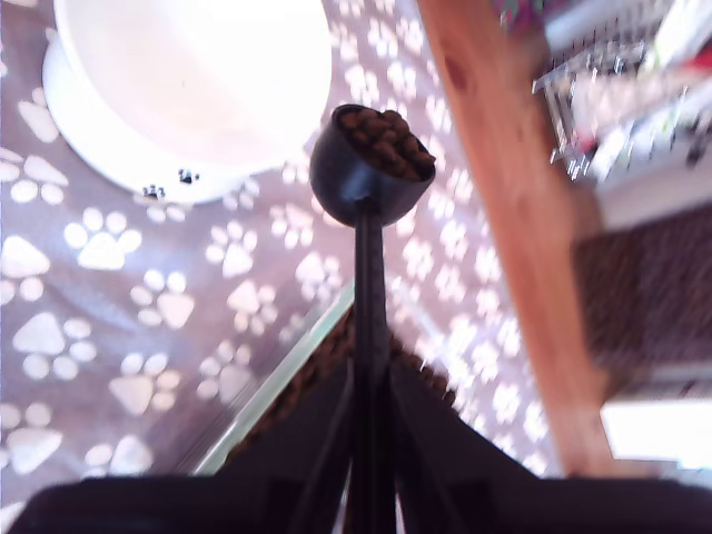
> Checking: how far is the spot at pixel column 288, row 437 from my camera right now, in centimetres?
9.0 cm.
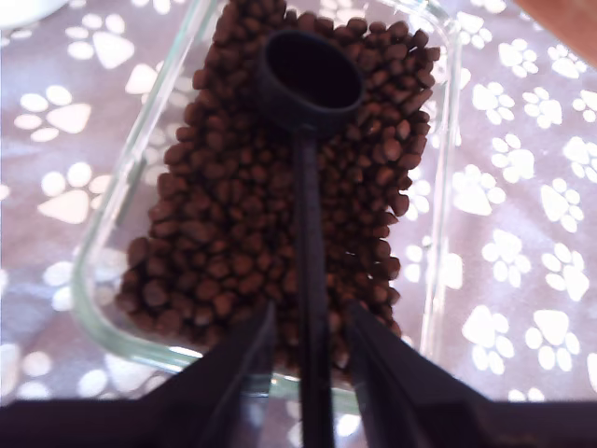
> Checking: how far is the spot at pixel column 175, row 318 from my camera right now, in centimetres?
13.9 cm.
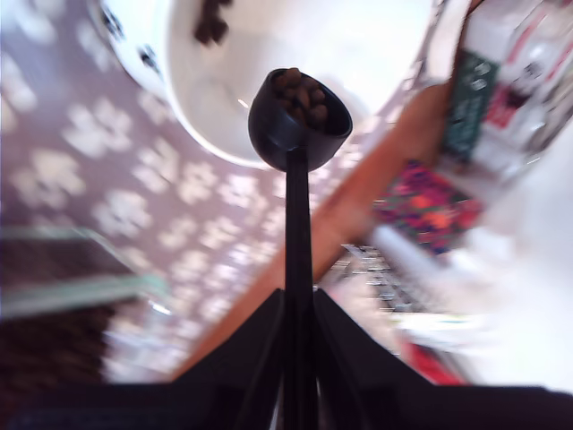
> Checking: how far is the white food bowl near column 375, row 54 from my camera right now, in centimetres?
21.5 cm.
